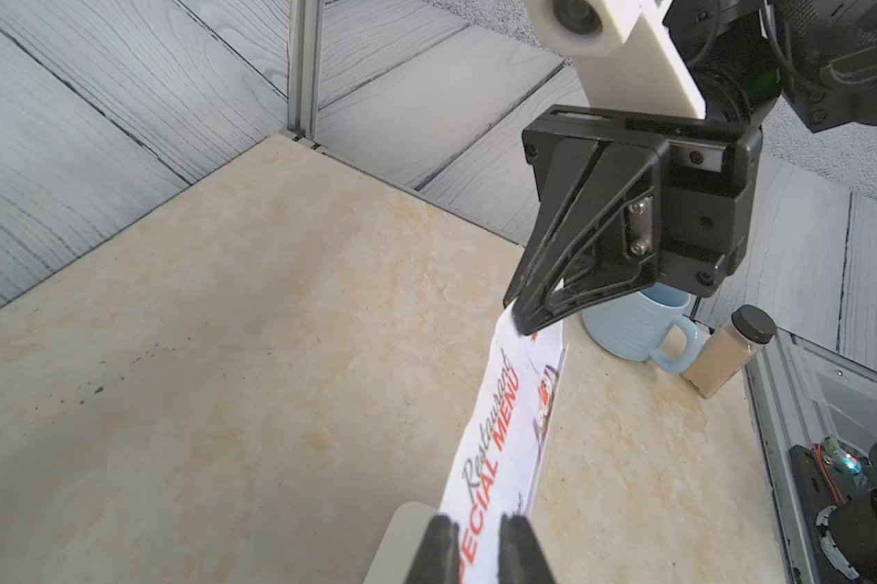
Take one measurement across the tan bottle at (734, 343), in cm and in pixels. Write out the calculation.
True size: about 10.6 cm
Opposite edges: (694, 386), (765, 312)
Apparent size = sqrt((765 - 694)^2 + (386 - 312)^2) = 103 px
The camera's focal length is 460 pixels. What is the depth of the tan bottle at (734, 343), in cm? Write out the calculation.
Depth = focal length * true size / apparent size = 460 * 10.6 / 103 = 47.3 cm
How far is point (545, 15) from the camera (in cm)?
15.5
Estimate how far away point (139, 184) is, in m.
0.471
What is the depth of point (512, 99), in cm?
61.1
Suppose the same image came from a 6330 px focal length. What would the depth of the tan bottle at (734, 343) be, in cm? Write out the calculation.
Depth = focal length * true size / apparent size = 6330 * 10.6 / 103 = 651.4 cm
